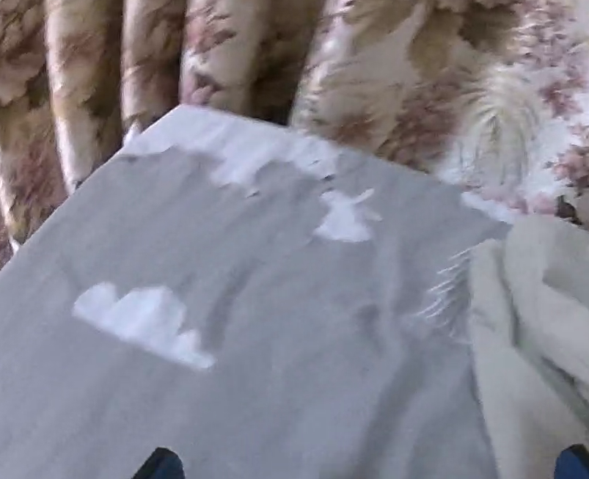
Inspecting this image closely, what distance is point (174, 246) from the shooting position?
25.0cm

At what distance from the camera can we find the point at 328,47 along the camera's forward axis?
13.57 inches

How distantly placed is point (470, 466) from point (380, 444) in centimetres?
4.4

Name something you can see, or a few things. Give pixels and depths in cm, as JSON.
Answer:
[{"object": "grey bed sheet", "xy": [220, 386], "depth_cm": 18.9}]

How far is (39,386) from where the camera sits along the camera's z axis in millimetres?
174

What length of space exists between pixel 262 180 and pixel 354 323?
0.417 feet

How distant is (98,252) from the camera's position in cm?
23.9

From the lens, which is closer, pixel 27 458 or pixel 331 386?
pixel 27 458

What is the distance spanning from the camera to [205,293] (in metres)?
0.228

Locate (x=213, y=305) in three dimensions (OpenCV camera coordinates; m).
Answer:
(-0.040, 0.032, 0.222)

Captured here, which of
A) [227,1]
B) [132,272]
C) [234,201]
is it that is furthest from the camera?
[227,1]

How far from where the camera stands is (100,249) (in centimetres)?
24.1

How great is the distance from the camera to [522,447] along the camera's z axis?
0.173 m

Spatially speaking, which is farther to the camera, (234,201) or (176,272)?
(234,201)

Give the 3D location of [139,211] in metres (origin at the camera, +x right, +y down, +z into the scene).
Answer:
(-0.095, -0.019, 0.268)

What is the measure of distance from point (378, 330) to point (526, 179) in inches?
9.13

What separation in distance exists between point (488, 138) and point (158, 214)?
31.2cm

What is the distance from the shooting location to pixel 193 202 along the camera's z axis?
280 millimetres
